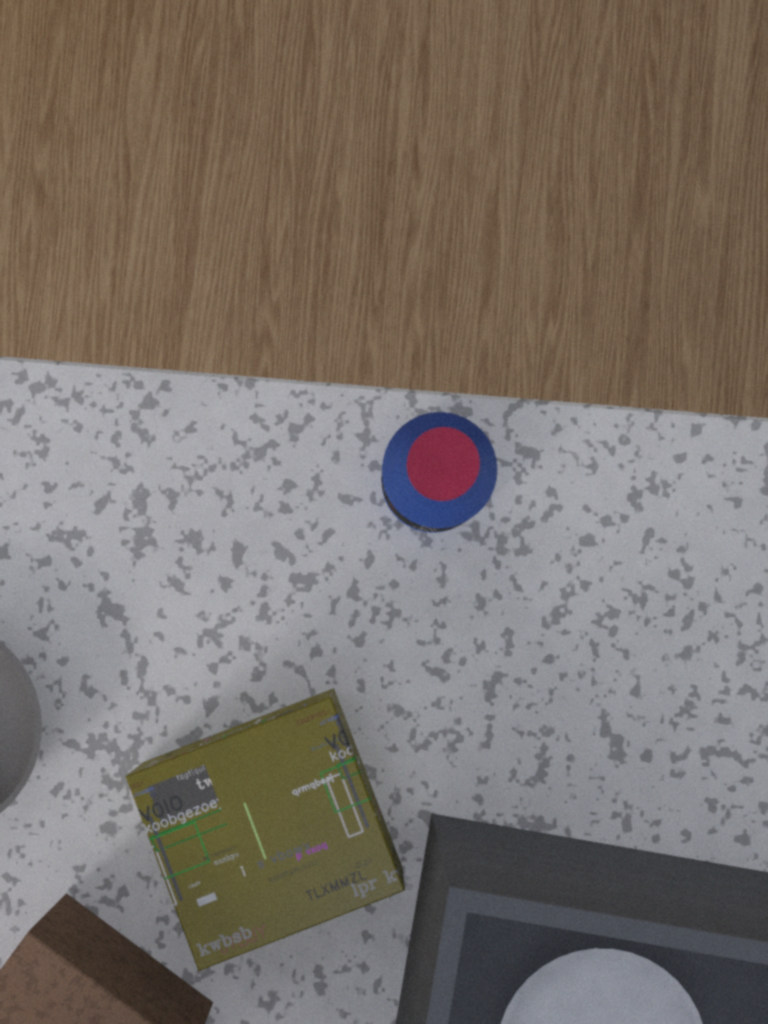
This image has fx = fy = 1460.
Given the bottle at (438, 472) and the point at (167, 515), return the one closer to the camera. The bottle at (438, 472).
Quick sanity check: the point at (60, 978) more than 0.4m out from the camera? (Y/N) Y.
How far is the box at (266, 829) from me, looking through this camera, in meters? 0.651m.
